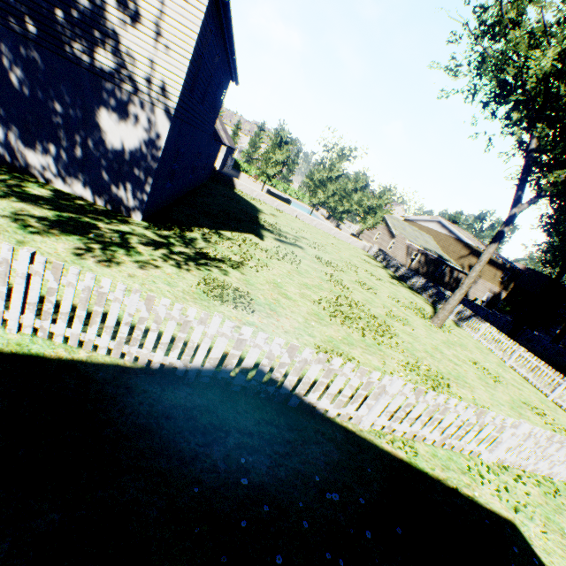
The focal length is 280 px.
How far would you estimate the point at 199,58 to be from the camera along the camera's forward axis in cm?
948

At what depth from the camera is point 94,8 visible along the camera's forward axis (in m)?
7.37

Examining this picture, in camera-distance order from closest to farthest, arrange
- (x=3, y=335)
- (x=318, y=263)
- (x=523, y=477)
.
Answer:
(x=3, y=335) → (x=523, y=477) → (x=318, y=263)

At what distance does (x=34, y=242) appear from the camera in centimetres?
593

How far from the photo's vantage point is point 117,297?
12.8 ft

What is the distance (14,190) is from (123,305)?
533cm

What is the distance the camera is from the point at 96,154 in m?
8.70

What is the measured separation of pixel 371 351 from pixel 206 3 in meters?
11.0

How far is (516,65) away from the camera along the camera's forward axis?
13172 mm

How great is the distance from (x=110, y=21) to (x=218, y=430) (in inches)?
407

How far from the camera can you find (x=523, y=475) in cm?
671

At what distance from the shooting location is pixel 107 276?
6.08 meters

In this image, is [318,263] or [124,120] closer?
[124,120]

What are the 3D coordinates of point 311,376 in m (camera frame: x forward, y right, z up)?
(4.87, 0.49, -1.61)

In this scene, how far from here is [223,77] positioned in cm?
1381

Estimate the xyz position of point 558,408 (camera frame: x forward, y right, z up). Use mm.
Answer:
(13336, 12982, -5897)

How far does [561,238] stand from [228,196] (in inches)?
1860

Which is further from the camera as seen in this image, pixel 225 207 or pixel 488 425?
pixel 225 207

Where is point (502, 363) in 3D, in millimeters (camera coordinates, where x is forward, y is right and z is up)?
(16188, 12571, -4578)

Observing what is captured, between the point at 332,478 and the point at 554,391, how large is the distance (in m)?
15.8

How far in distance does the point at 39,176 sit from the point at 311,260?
1229cm

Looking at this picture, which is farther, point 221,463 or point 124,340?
point 124,340

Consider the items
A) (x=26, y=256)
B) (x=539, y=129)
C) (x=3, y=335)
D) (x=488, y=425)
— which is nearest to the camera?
(x=26, y=256)
